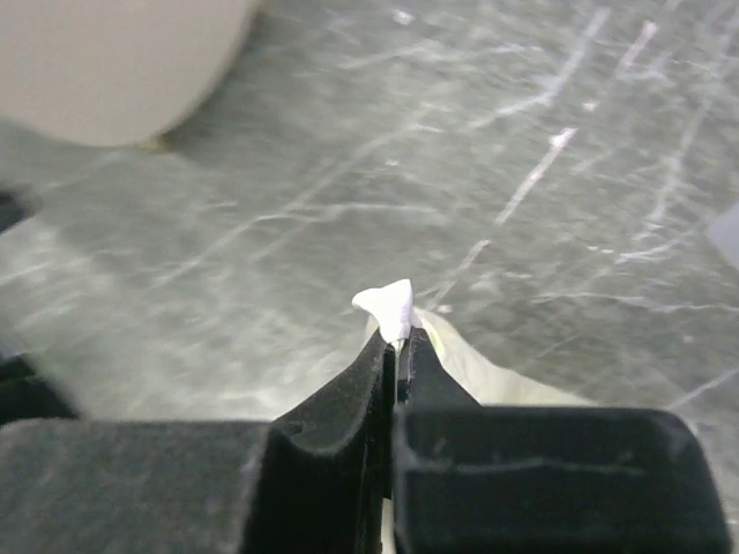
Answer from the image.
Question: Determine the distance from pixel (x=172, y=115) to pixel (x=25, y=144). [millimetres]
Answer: About 174 mm.

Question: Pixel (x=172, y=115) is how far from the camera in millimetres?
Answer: About 436 mm.

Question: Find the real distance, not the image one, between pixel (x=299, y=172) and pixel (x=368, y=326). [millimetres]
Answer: About 145 mm.

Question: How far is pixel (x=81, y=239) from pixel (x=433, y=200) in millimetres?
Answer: About 316 mm.

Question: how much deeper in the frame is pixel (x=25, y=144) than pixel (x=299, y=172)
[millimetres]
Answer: About 74 mm.

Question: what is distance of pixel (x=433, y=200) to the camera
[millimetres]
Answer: About 400 mm.

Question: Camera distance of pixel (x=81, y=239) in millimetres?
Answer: About 472 mm.

